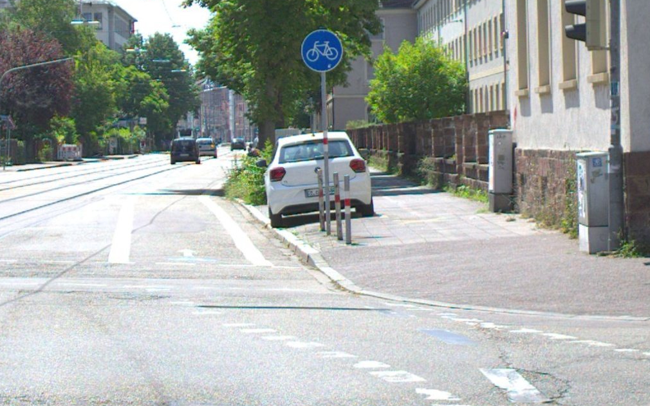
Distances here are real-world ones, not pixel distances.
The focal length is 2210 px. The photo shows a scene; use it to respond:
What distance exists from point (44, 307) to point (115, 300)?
1.08 metres

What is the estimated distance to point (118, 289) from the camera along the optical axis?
71.4 ft

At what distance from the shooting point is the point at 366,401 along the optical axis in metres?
12.5

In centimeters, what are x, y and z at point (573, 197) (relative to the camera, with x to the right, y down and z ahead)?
(330, -7, 2943)

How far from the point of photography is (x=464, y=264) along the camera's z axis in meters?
24.3

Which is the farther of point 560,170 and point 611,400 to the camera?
point 560,170

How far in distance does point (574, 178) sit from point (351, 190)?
637 centimetres

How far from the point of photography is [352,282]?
78.2 ft

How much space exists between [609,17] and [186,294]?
5.59m

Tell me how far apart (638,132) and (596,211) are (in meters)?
3.17

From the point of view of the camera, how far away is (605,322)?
18431mm

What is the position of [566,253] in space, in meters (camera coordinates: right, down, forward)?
(2.69, 0.55, 24.62)

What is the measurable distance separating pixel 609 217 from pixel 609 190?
30 cm

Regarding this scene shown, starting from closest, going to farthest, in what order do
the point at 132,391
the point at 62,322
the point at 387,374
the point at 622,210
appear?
the point at 132,391 → the point at 387,374 → the point at 62,322 → the point at 622,210

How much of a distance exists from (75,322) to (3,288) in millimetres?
3967

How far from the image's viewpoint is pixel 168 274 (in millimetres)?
24079

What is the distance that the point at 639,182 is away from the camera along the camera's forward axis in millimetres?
23454

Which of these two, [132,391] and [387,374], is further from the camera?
[387,374]

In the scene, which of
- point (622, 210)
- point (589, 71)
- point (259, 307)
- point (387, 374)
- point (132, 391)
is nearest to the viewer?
point (132, 391)

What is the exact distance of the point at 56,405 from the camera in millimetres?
12225

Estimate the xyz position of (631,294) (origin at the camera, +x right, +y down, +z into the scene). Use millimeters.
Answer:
(2812, 837, 20375)

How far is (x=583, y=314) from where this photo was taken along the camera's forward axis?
1934cm
